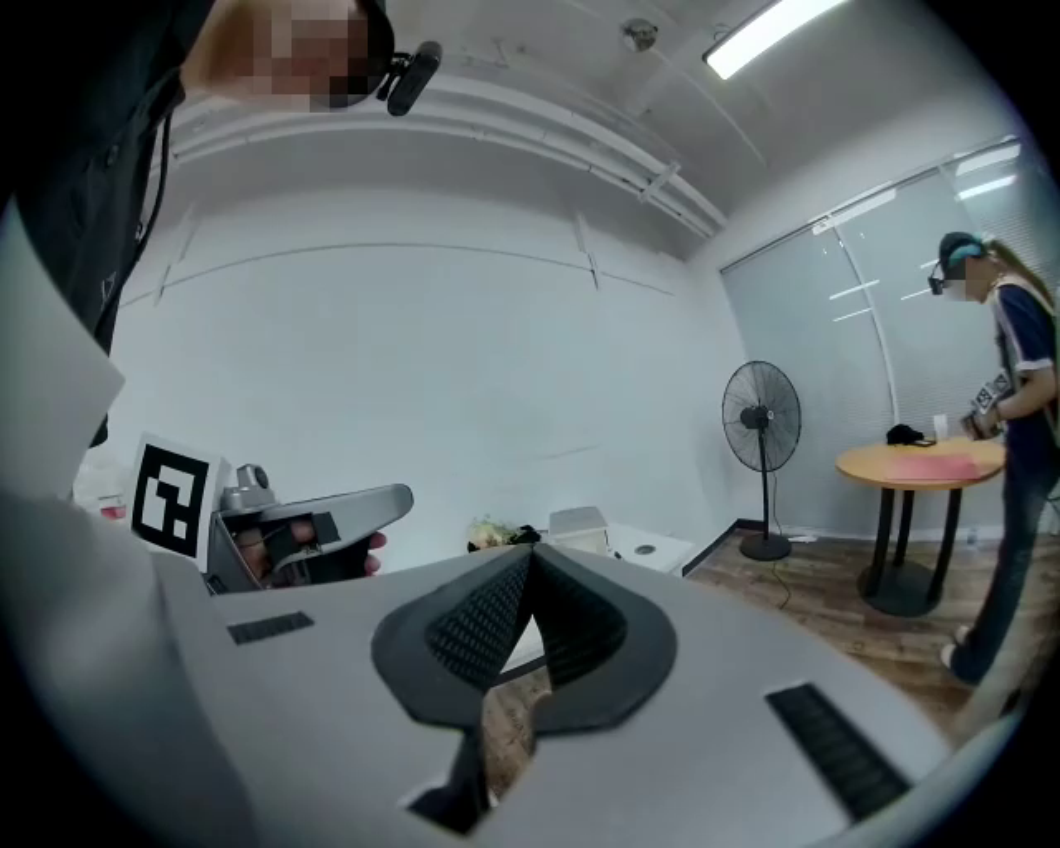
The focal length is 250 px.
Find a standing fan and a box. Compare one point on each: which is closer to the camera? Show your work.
Standing fan: pixel (761, 414), depth ~ 142.8 cm
Box: pixel (580, 527), depth ~ 81.6 cm
Depths: 81.6 < 142.8
Closer: box
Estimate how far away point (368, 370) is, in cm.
87.6
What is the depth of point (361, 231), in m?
0.901
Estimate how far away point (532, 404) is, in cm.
115.5
